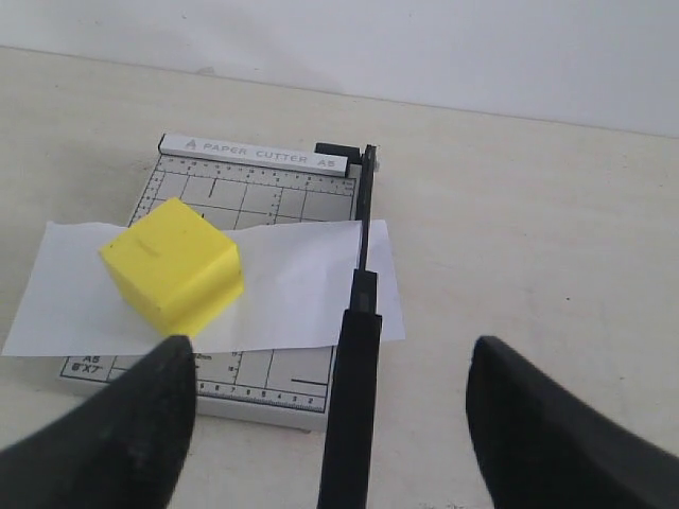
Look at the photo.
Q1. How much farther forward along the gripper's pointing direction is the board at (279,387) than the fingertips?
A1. ~18.5 cm

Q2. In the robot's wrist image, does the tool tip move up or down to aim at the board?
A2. down

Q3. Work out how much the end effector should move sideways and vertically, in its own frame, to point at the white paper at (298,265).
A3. left by 2.4 cm and down by 8.6 cm

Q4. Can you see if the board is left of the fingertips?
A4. yes

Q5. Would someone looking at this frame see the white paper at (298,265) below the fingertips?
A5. no

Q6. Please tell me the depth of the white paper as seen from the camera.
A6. ~39.3 cm

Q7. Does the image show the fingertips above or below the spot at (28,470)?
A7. above

